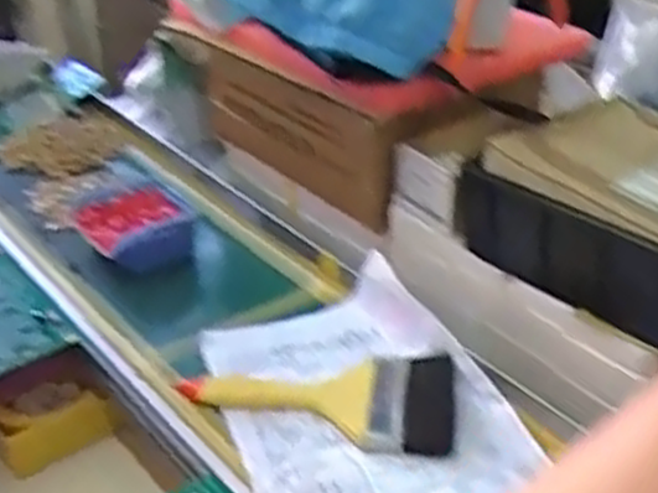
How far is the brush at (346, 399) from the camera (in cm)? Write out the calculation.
Edge pixels: (177, 391), (454, 376)
True size across the view ~ 21.8 cm
Size in the image = sqrt((454 - 177)**2 + (391 - 376)**2) = 277 px
Focal length ~ 930 px
Depth = focal length * true size / size in the image = 930 * 21.8 / 277 = 73.2 cm
